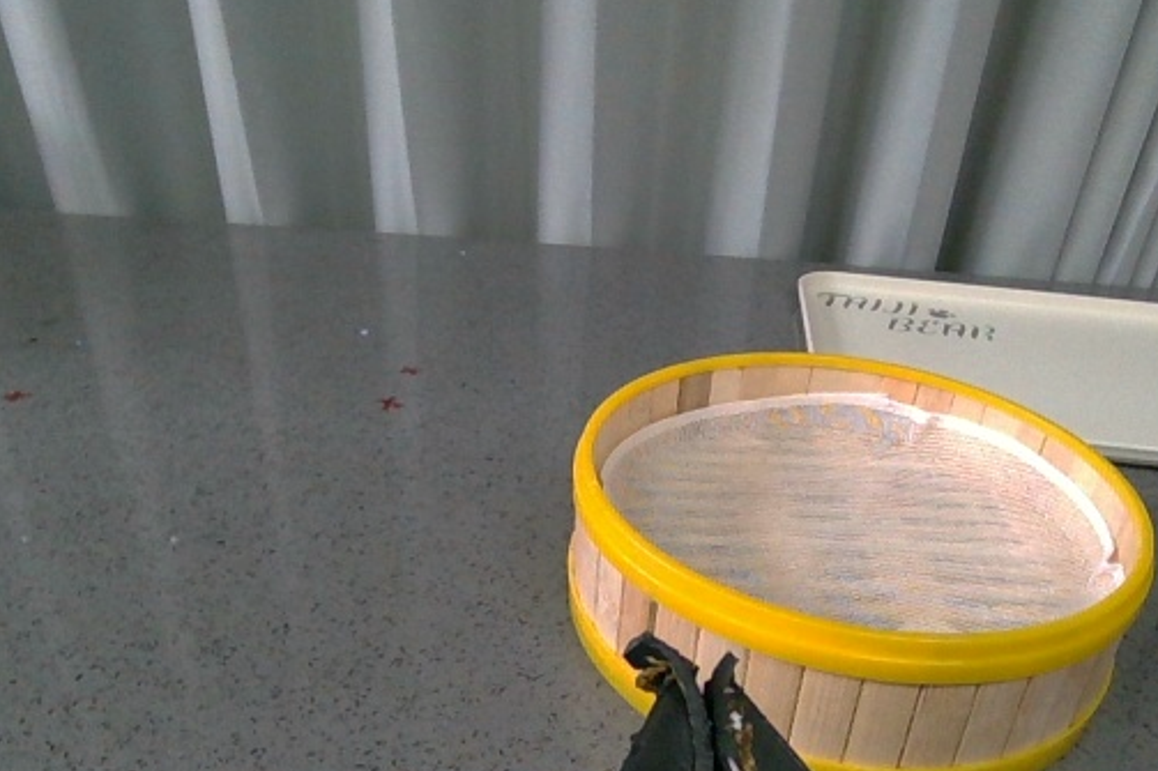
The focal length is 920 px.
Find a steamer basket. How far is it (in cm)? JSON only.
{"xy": [892, 714], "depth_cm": 27.9}
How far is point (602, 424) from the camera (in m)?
0.38
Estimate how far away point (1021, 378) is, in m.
0.62
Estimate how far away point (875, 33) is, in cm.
71.9
